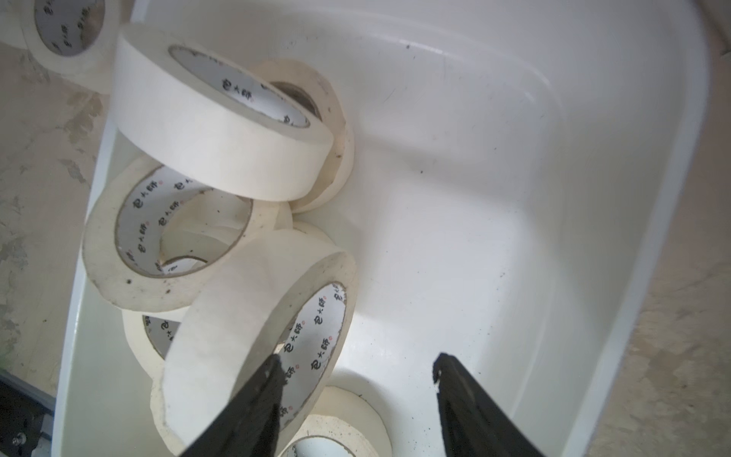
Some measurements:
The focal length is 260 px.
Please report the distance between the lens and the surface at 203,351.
103 millimetres.

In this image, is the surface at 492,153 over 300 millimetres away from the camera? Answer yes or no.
No.

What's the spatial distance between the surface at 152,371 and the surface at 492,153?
321 millimetres.

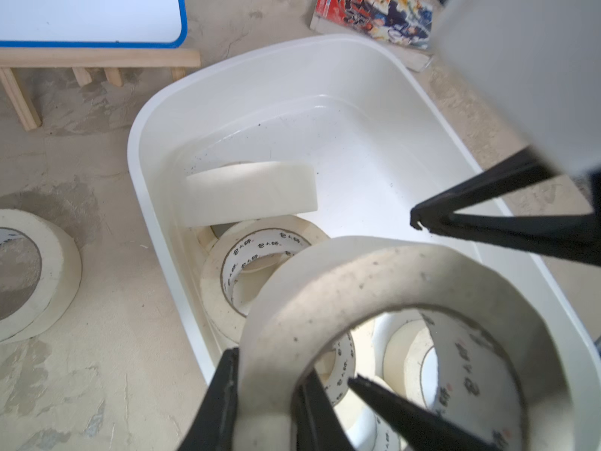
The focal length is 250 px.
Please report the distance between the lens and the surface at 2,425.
193 millimetres.

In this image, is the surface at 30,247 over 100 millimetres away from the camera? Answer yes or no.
Yes.

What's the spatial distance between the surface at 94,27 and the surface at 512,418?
361 millimetres.

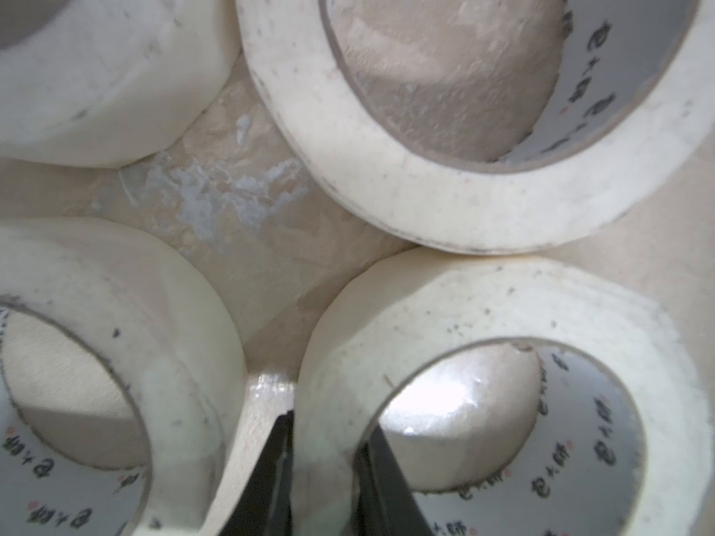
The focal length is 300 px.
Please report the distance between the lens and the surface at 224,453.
84 millimetres.

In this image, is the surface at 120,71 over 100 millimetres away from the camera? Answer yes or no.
No.

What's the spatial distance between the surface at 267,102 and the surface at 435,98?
58 millimetres.

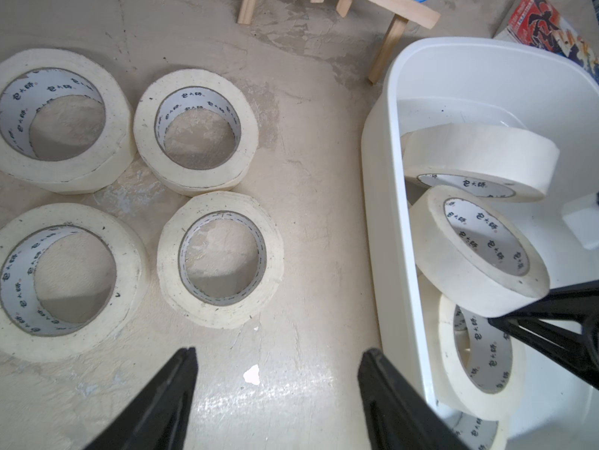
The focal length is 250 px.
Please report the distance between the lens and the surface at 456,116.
367 millimetres.

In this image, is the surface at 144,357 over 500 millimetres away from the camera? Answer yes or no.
No.

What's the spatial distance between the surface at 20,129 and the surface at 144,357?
226 millimetres.

